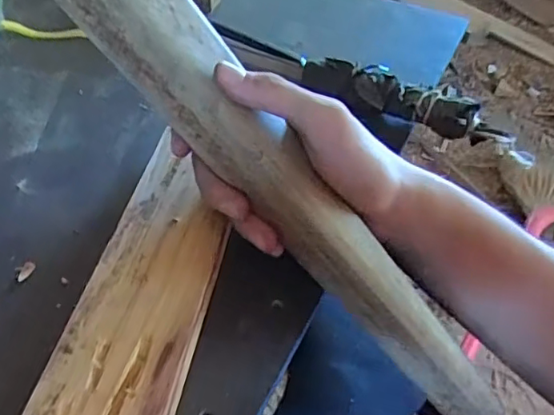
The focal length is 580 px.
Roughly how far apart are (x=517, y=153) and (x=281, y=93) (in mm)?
220

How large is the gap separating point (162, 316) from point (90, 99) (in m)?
0.217

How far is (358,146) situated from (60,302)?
0.581 feet

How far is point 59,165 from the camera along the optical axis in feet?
1.233

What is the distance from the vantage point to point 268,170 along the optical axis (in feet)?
0.940

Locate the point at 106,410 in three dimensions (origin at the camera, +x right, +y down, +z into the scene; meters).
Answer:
(-0.071, 0.085, 0.244)

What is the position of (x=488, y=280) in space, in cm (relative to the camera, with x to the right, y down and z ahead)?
(11.9, 4.1, 34.0)

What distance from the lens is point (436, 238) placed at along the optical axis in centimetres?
33.0

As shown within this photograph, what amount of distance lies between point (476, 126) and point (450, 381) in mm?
181

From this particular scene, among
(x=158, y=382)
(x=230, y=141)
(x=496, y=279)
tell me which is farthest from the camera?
(x=496, y=279)

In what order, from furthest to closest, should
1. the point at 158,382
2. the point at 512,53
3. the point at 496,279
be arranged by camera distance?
the point at 512,53 → the point at 496,279 → the point at 158,382

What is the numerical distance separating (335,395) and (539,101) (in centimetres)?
150.0

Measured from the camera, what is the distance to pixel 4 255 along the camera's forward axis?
321 mm

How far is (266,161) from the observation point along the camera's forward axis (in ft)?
0.939

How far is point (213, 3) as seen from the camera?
1.739ft

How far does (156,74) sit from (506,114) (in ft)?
5.219

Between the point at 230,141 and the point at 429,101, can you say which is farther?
the point at 429,101

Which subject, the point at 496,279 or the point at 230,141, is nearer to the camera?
the point at 230,141

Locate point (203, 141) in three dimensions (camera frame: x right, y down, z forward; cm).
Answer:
(-3.7, -3.4, 29.1)

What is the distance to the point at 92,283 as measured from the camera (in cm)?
28.7

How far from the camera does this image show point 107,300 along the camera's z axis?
281 millimetres

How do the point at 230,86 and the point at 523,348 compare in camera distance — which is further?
the point at 523,348

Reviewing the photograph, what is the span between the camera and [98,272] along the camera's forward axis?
29.2 cm
